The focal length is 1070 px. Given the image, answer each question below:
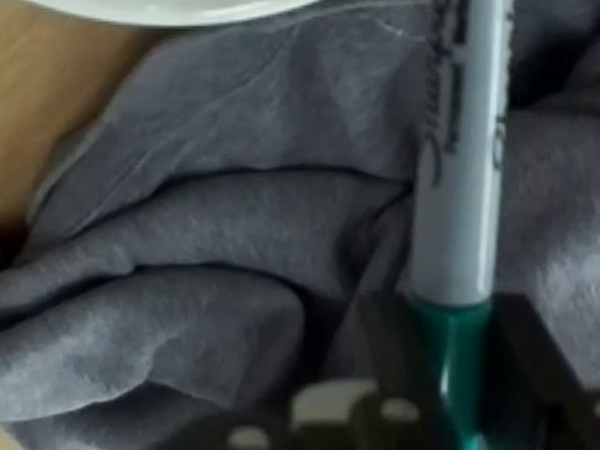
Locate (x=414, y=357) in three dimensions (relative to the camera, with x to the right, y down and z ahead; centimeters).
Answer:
(1.5, 1.8, 14.5)

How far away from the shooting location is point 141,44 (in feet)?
1.07

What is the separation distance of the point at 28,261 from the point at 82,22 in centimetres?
10.8

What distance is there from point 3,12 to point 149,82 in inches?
1.84

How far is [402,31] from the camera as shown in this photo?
0.30 m

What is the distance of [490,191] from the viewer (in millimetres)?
153

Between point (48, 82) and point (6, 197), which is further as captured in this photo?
point (6, 197)

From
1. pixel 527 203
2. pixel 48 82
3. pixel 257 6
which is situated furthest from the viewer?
pixel 48 82

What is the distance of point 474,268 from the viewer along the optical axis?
0.512ft

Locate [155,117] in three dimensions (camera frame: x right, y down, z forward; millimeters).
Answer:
(-47, -35, 347)

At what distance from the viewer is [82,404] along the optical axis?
1.332 feet

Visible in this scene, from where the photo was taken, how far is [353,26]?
305 millimetres

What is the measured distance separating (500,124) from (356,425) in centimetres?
5.0

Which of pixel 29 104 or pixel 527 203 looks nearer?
pixel 527 203

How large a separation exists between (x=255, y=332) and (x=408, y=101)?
11.5 cm

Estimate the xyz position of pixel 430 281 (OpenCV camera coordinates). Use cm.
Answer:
(1.9, 0.8, 15.8)

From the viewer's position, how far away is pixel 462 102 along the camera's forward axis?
14.8 centimetres

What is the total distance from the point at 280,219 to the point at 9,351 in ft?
0.35

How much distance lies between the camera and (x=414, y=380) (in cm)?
13.7

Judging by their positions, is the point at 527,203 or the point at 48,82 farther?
the point at 48,82

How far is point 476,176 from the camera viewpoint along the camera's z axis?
15.1 centimetres

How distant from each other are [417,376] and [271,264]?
0.26 m

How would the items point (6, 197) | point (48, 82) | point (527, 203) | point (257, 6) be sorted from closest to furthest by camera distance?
point (257, 6) < point (527, 203) < point (48, 82) < point (6, 197)
